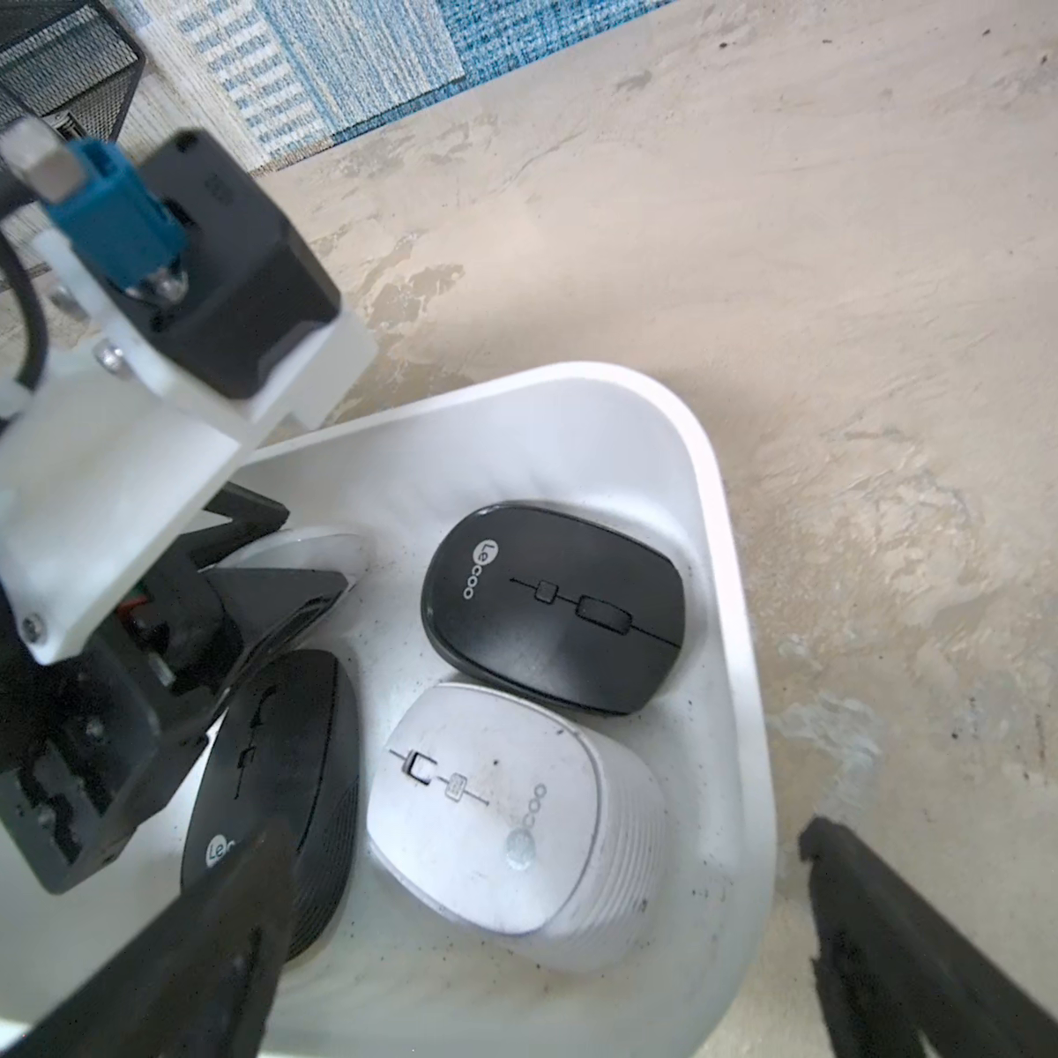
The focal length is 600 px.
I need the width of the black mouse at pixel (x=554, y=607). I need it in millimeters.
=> Roughly 58mm.
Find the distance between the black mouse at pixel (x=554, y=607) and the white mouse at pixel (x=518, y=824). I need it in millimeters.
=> Roughly 61mm.
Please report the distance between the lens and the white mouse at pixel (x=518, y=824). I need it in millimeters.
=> Roughly 163mm.
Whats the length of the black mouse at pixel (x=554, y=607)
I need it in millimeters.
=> Roughly 91mm.
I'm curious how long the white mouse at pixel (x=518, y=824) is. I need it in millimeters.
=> Roughly 94mm.
